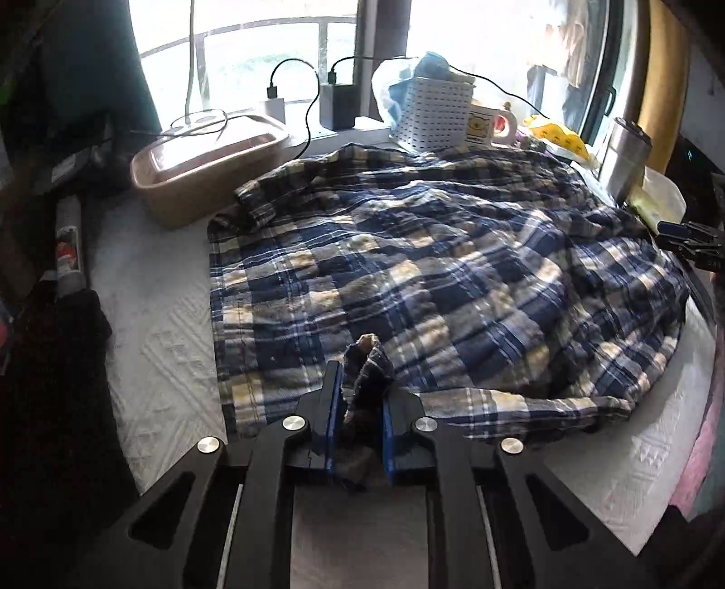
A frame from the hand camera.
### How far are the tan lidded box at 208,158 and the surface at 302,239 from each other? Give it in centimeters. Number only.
12.3

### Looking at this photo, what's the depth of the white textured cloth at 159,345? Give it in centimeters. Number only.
14.2

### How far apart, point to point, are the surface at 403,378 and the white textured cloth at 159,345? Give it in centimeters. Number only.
15.0

